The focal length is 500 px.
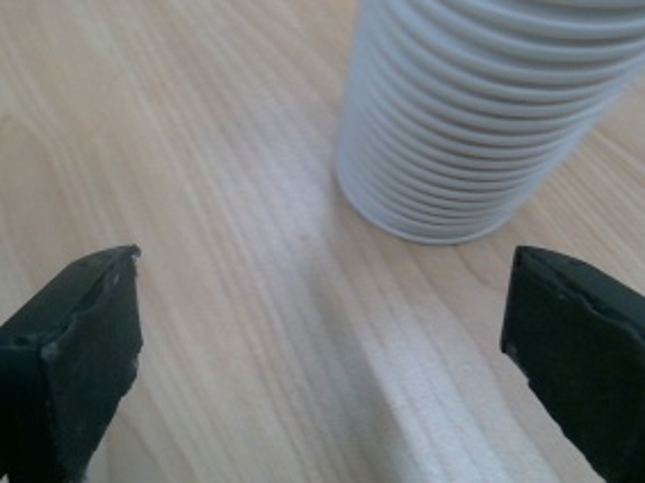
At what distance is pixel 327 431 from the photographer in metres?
0.149

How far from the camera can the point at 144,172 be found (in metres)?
0.183

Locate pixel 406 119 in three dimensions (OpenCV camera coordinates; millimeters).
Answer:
(21, -31, 128)

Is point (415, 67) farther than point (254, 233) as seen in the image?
No

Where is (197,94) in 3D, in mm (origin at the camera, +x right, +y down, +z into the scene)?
(-52, -60, 200)

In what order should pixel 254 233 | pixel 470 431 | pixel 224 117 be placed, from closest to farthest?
1. pixel 470 431
2. pixel 254 233
3. pixel 224 117

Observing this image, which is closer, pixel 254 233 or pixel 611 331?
pixel 611 331

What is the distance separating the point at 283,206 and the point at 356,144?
0.125ft

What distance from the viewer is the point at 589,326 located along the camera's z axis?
0.077 m

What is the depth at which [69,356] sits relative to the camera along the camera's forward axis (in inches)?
2.56

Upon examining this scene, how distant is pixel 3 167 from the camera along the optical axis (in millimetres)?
180

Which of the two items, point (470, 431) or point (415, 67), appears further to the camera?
point (470, 431)

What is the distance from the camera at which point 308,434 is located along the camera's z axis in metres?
0.149

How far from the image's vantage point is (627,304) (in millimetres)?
76

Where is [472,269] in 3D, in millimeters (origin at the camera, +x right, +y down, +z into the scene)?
(52, 10, 176)

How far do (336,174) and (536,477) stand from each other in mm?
117

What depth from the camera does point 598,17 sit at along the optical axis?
0.310ft

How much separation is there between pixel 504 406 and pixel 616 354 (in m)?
0.093

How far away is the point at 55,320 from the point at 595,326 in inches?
3.04

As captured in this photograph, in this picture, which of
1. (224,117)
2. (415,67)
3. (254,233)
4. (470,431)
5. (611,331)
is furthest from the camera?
(224,117)

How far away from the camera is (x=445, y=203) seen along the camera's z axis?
155 millimetres

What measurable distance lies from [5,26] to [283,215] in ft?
0.512

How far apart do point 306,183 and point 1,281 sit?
0.370 feet
